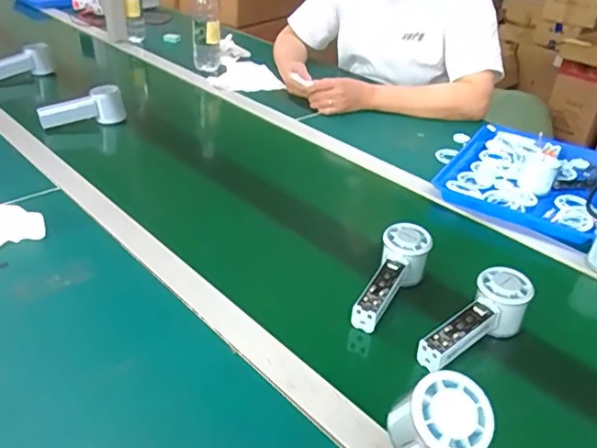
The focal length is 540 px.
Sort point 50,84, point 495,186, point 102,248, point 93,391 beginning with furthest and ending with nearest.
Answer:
point 50,84, point 495,186, point 102,248, point 93,391

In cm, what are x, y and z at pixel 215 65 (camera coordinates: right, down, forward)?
(-21.0, -40.0, 135.7)

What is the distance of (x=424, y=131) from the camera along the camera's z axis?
108.2 cm

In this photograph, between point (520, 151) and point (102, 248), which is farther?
point (520, 151)

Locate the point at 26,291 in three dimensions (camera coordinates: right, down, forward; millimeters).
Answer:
(-303, 75, 598)

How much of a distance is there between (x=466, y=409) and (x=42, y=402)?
0.36 meters

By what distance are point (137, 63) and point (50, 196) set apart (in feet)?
2.83

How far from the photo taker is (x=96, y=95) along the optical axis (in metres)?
1.00

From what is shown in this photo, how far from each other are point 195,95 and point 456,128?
0.66 meters

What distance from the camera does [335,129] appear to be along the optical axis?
110.9 cm

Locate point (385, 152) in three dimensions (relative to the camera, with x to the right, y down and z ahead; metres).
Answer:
(0.171, -0.140, 1.055)

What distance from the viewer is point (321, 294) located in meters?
0.99

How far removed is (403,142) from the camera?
1057mm

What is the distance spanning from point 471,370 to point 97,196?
22.23 inches

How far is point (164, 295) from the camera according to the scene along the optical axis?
602mm

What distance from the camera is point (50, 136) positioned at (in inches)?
40.01

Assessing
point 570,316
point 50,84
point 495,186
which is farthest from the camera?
point 50,84

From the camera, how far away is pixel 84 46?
71.20 inches

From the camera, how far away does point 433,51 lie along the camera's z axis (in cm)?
123.3

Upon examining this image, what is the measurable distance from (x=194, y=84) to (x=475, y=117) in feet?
2.19

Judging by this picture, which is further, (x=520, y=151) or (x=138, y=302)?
(x=520, y=151)

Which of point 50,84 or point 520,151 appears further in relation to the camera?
point 50,84

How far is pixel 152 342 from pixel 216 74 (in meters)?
0.94
